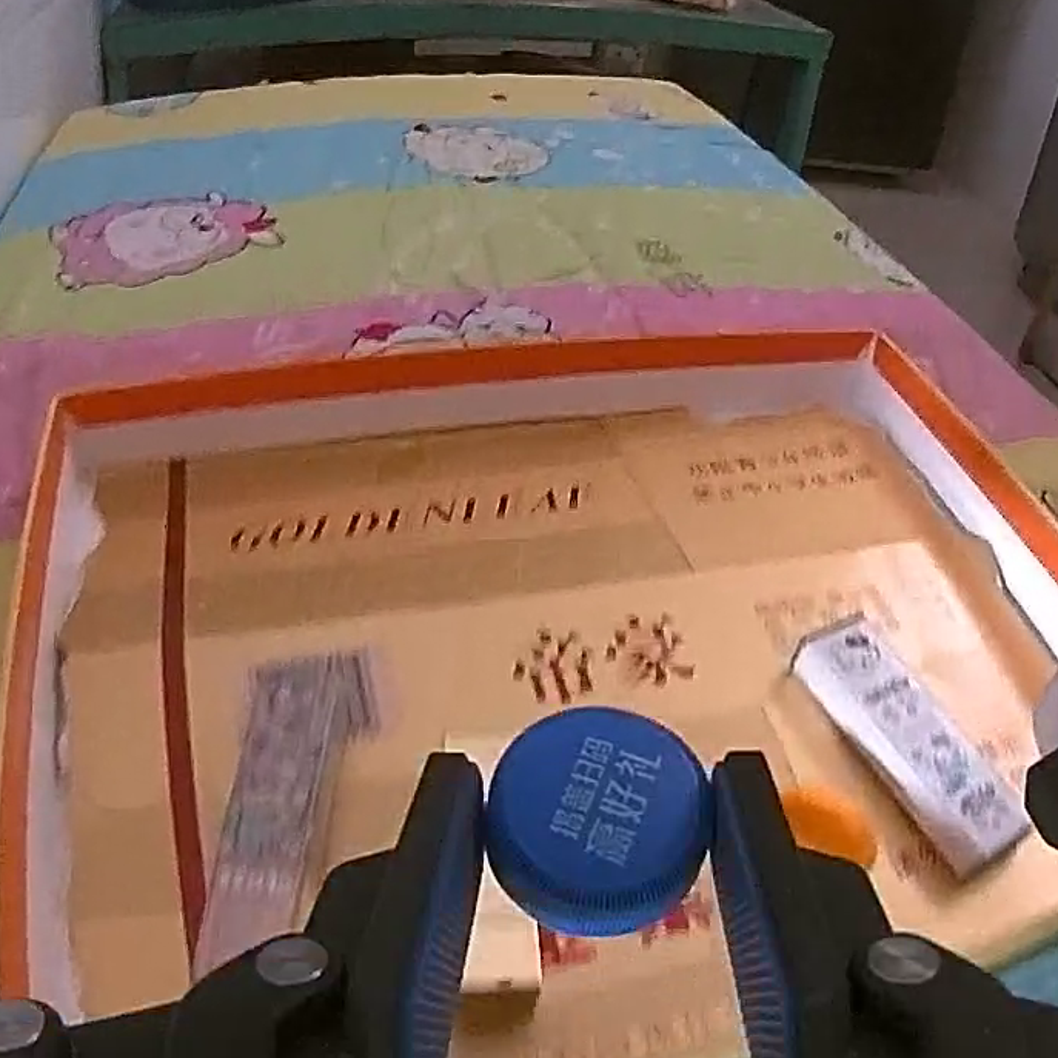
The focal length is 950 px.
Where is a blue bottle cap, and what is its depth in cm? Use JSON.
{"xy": [598, 810], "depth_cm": 11.4}
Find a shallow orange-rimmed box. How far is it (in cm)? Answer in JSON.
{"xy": [846, 373], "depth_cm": 35.6}
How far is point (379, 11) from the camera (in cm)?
83.0
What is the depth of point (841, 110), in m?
2.02
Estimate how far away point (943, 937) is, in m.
0.20
